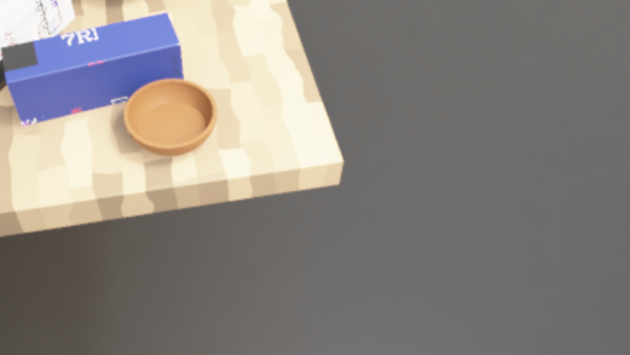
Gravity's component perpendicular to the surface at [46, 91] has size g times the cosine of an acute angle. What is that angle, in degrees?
Roughly 90°

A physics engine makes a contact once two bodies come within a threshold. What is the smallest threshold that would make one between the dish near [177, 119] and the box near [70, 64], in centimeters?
Roughly 0.6 cm

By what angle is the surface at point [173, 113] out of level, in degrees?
Roughly 0°

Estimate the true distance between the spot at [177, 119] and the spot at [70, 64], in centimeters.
Roughly 8.1 cm

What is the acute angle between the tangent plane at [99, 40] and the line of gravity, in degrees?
Roughly 90°

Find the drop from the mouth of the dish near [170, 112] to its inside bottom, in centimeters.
Roughly 1.6 cm

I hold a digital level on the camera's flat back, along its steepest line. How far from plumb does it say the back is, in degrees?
Roughly 53°

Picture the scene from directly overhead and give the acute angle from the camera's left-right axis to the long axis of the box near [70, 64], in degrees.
Roughly 23°

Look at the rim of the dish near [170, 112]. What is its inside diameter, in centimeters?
Roughly 5.8 cm

